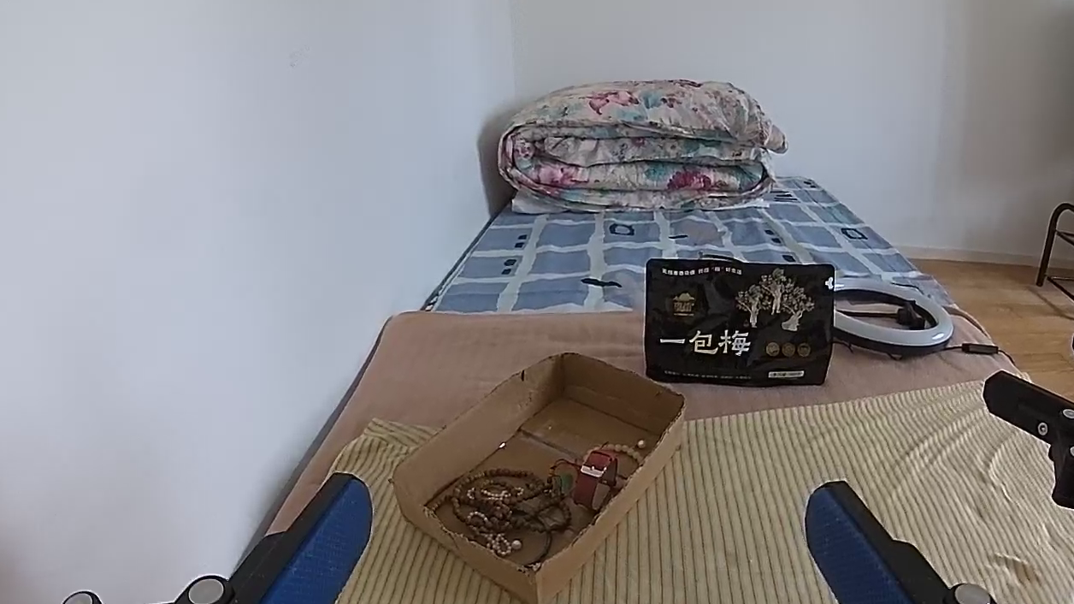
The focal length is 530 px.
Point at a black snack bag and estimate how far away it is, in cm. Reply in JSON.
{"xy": [740, 323], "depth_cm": 62.2}
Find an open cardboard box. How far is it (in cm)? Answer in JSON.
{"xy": [625, 396], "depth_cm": 57.5}
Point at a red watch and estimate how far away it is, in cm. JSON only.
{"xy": [599, 475], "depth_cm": 43.8}
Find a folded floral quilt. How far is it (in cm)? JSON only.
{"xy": [638, 148], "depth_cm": 129.0}
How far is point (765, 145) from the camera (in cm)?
126.5
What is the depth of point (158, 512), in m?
0.32
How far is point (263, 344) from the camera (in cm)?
48.8
